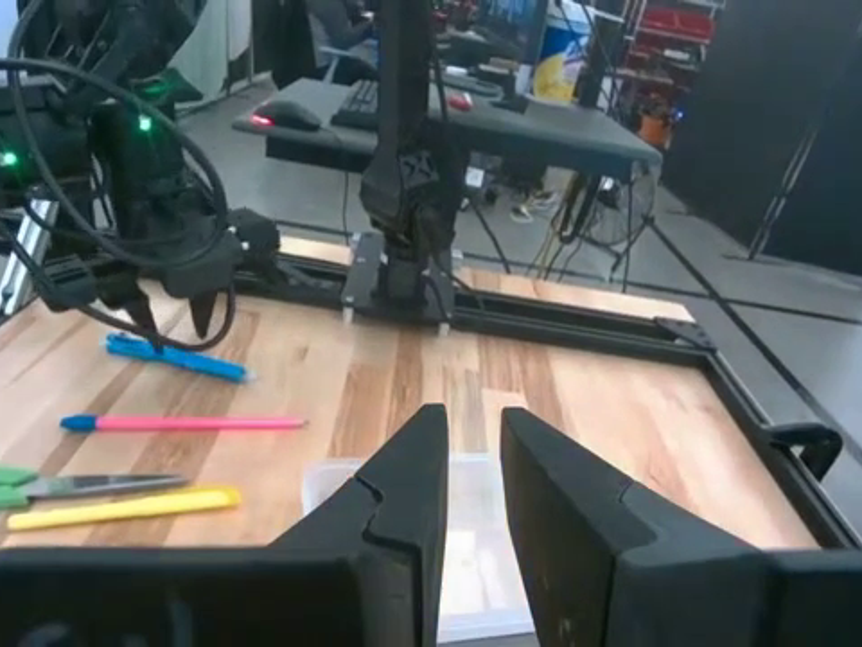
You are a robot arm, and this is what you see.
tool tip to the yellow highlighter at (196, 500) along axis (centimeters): 22.9
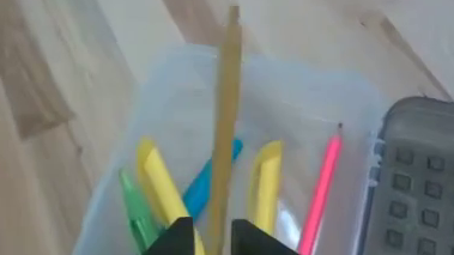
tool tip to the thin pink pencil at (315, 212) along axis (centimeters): 9.8
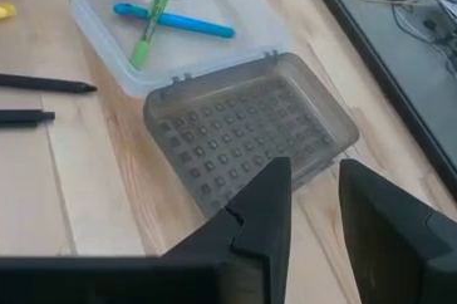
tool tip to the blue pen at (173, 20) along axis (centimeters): 35.1
